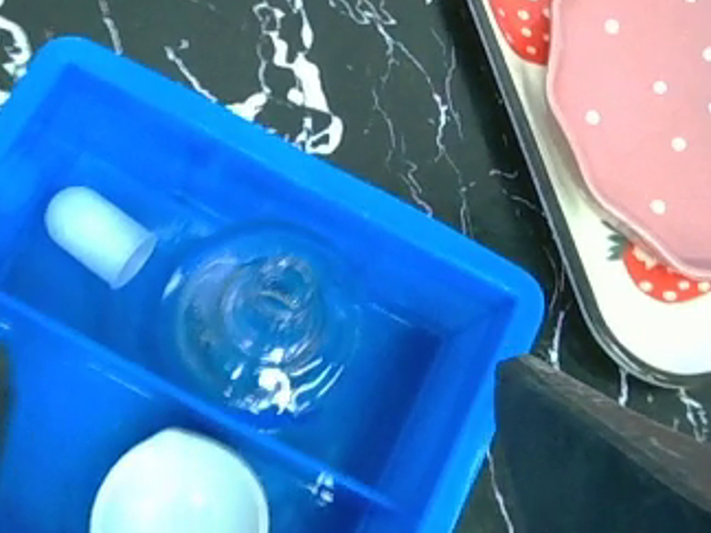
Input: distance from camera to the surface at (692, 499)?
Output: In this image, the depth of the surface at (692, 499) is roughly 9.0 cm.
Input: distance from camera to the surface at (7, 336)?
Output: In this image, the depth of the surface at (7, 336) is roughly 33.6 cm.
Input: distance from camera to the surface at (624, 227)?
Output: In this image, the depth of the surface at (624, 227) is roughly 39.7 cm.
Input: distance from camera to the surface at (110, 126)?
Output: In this image, the depth of the surface at (110, 126) is roughly 31.7 cm.
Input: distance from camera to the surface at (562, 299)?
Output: In this image, the depth of the surface at (562, 299) is roughly 40.3 cm.
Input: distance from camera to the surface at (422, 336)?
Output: In this image, the depth of the surface at (422, 336) is roughly 37.2 cm.
